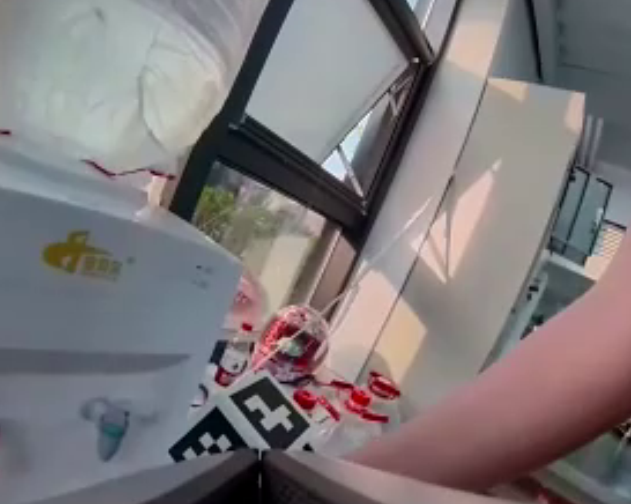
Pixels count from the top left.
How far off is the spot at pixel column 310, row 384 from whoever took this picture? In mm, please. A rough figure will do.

1252

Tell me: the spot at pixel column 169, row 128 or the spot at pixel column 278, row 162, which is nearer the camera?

spot at pixel column 169, row 128

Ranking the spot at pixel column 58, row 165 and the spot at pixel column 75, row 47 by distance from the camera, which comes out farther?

spot at pixel column 58, row 165

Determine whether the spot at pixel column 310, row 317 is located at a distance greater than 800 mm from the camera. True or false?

true

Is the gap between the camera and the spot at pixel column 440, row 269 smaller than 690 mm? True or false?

false

